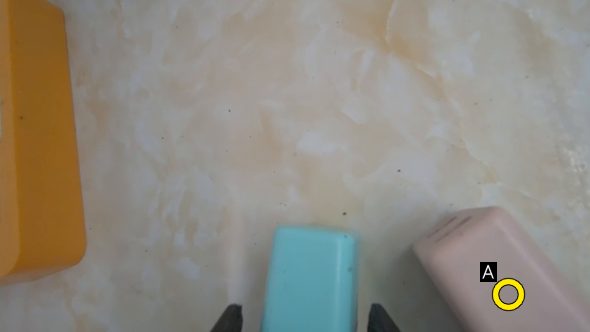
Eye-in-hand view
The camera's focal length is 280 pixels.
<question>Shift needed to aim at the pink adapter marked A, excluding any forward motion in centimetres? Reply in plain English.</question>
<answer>Adjust 4.8 cm right and 3.1 cm up.</answer>
